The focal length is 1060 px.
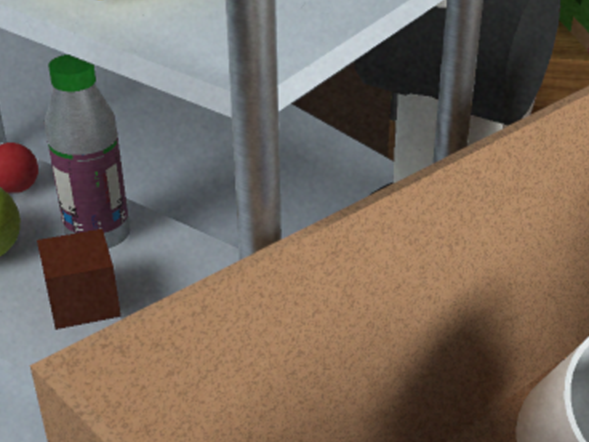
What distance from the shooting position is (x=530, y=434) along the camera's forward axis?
56.4 centimetres

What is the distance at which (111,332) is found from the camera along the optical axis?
0.425 meters

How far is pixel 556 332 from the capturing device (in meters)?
0.693

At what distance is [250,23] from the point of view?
421mm

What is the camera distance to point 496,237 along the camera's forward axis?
23.03 inches

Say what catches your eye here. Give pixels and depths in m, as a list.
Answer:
- block (79, 279): 0.720 m
